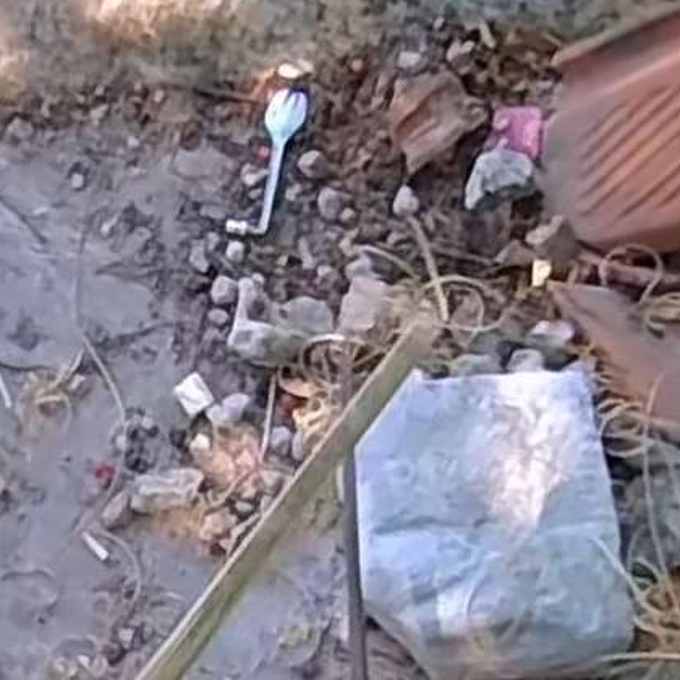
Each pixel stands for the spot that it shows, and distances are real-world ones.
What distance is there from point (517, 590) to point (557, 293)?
0.314 meters

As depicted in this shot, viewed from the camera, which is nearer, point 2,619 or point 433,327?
point 2,619

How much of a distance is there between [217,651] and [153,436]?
0.196 meters

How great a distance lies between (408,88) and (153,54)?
25.0 cm

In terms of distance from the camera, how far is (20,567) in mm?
937

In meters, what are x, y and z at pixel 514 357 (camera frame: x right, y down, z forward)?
(0.150, 0.017, 1.056)

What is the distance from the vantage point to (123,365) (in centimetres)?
103.8

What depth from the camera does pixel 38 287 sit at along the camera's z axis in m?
1.059

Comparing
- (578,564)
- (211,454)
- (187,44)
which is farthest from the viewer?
(187,44)

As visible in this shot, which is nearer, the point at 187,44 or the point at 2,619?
the point at 2,619

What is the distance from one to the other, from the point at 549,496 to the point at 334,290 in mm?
280

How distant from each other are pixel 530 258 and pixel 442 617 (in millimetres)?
365

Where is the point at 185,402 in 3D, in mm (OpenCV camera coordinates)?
(-135, 55, 1021)

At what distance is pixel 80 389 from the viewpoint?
102.1 cm

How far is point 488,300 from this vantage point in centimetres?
107.1

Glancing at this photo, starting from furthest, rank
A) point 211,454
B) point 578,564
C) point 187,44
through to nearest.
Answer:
1. point 187,44
2. point 211,454
3. point 578,564

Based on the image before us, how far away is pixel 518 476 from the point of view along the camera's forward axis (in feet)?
3.006

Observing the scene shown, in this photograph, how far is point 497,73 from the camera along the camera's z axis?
1206 mm

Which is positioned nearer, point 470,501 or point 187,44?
point 470,501

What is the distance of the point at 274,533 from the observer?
1.968 feet

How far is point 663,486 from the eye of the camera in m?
0.950

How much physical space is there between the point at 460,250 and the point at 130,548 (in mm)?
403

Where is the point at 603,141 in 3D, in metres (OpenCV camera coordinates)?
(0.236, -0.177, 1.126)
